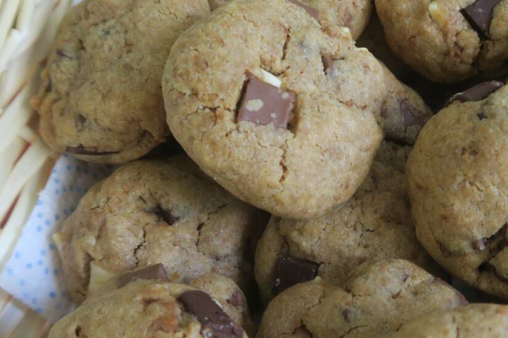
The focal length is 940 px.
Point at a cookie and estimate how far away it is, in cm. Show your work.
Position in the image: (283, 106)
Endpoints: (171, 59), (407, 142)
Size in the image = √((407 − 171)² + (142 − 59)²) = 250 px
Physical size ≈ 6.9 cm
Depth = focal length × physical size / size in the image = 940 × 6.9 / 250 = 25.9 cm
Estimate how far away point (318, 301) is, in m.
0.27
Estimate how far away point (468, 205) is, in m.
0.26
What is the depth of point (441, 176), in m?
0.26
